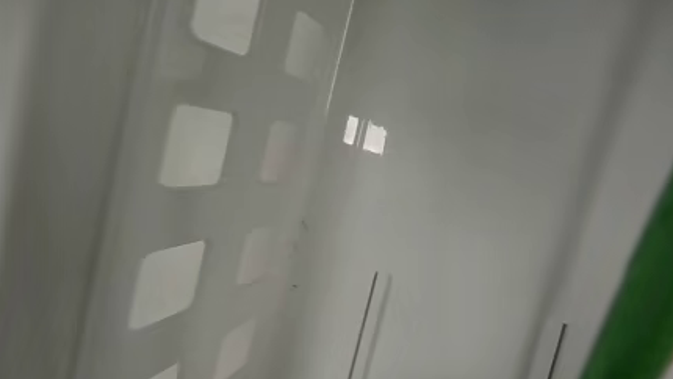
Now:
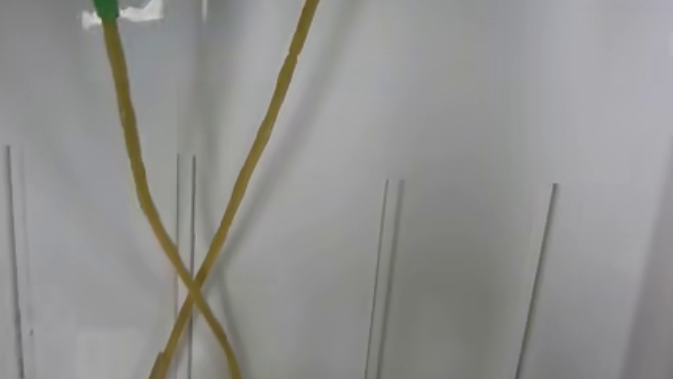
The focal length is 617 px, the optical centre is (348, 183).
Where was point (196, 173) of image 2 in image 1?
[563, 343]
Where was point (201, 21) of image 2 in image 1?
[608, 186]
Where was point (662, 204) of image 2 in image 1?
out of view
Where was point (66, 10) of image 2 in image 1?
[474, 153]
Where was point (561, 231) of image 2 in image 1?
out of view
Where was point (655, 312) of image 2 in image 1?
out of view
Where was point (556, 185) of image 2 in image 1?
out of view
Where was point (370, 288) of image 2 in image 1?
out of view
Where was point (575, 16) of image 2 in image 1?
out of view
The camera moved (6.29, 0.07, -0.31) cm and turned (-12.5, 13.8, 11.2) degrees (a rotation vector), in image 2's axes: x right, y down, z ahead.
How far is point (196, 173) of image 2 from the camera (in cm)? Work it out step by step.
Match in image 1: (563, 343)
Lens distortion: small
Without the rotation = (563, 343) rotated by (12.5, -13.8, -11.2) degrees = (415, 173)
Parallax in x = 415 − 196 = 219 px
Pixels from centre = 415 − 348 = 67 px
Depth = (focal length × move right − pixels from centre × move ahead) / parallax = (617 × 6.29 − 67 × (-0.31)) / 219 = (3880.93 − (-20.77)) / 219 = 3901.7 / 219 = 17.8 cm
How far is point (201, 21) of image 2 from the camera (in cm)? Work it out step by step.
Match in image 1: (608, 186)
Lens distortion: small
Without the rotation = (608, 186) rotated by (12.5, -13.8, -11.2) degrees = (435, 19)
Parallax in x = 435 − 201 = 234 px
Pixels from centre = 435 − 348 = 87 px
Depth = (focal length × move right − pixels from centre × move ahead) / parallax = (617 × 6.29 − 87 × (-0.31)) / 234 = (3880.93 − (-26.97)) / 234 = 3907.9 / 234 = 16.7 cm
